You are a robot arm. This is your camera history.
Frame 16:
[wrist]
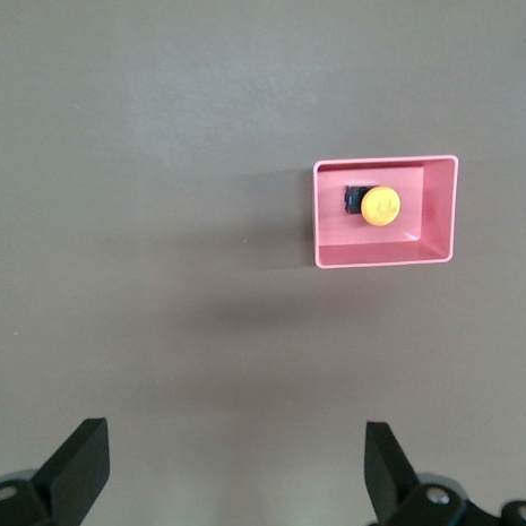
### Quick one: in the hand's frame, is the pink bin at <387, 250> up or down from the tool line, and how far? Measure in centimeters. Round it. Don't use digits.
Up: five centimetres

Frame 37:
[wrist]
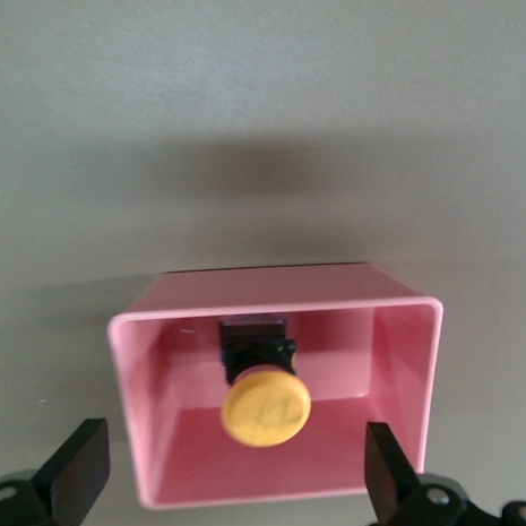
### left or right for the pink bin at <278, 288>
Right

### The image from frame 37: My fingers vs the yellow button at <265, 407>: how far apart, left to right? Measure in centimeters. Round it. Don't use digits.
Right: one centimetre

